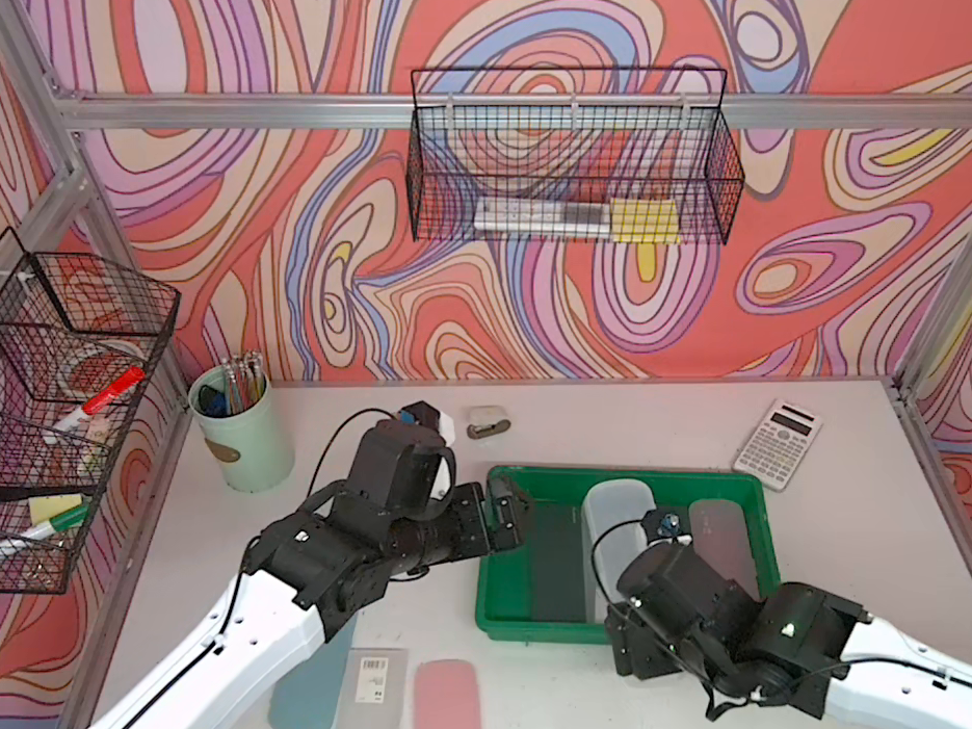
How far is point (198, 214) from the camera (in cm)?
103.7
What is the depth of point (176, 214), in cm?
103.5
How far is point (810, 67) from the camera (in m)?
0.907
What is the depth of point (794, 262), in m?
1.118
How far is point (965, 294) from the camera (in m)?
1.118
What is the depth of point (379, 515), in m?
0.561
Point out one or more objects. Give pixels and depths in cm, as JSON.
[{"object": "white scientific calculator", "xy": [773, 456], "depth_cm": 111.9}, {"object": "pink pencil case", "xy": [449, 696], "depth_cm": 90.6}, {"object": "clear box in basket", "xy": [525, 217], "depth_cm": 83.3}, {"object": "green pen cup", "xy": [238, 419], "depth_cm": 98.5}]
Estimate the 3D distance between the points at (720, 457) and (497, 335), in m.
0.393
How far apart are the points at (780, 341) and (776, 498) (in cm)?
27.9
